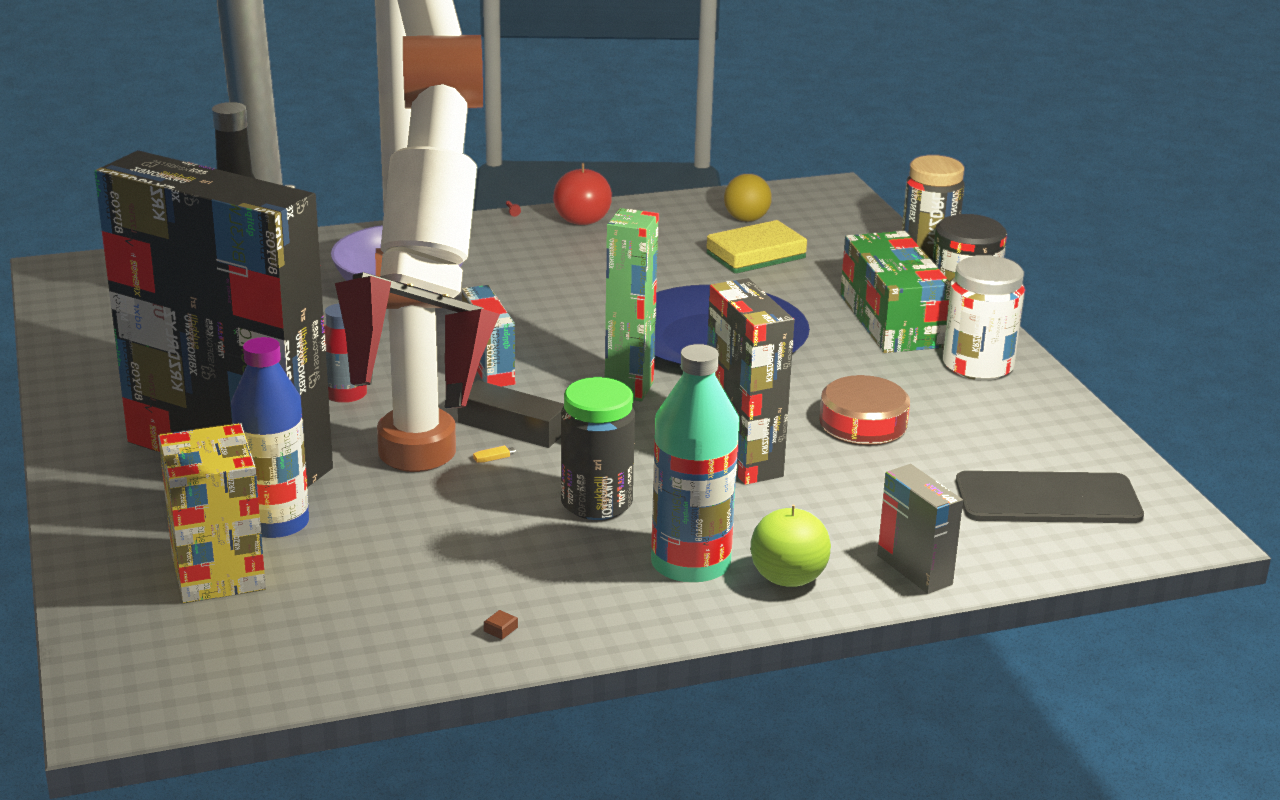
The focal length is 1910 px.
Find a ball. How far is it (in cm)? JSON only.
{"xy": [747, 197], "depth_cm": 224.4}
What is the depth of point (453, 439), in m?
1.768
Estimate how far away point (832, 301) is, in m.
2.094
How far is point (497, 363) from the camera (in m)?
1.891
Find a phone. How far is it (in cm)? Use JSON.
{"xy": [1049, 497], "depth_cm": 172.8}
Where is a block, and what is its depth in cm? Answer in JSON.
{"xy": [500, 624], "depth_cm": 152.9}
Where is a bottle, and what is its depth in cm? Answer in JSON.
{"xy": [694, 473], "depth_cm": 155.9}
